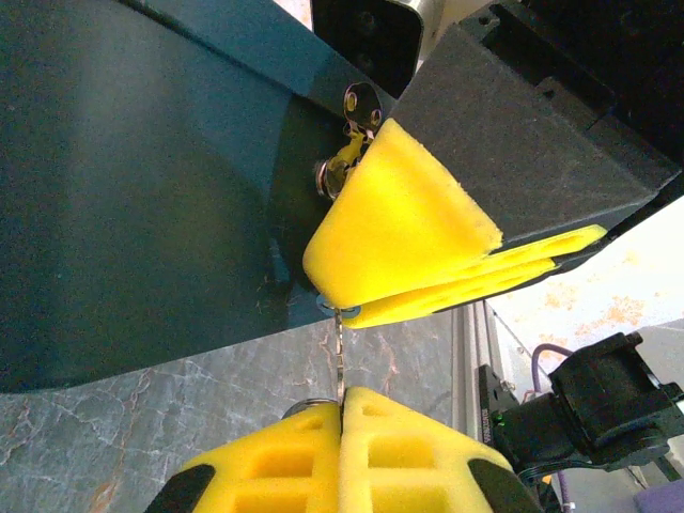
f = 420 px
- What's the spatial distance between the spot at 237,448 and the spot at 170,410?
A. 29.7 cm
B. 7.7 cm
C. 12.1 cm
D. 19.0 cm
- C
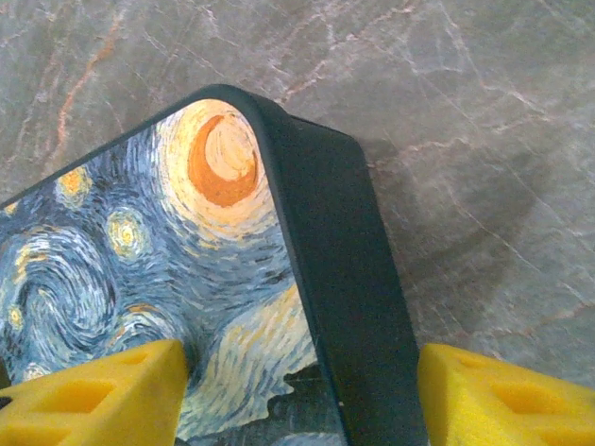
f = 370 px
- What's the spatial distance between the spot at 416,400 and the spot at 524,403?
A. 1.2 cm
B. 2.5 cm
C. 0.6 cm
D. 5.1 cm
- D
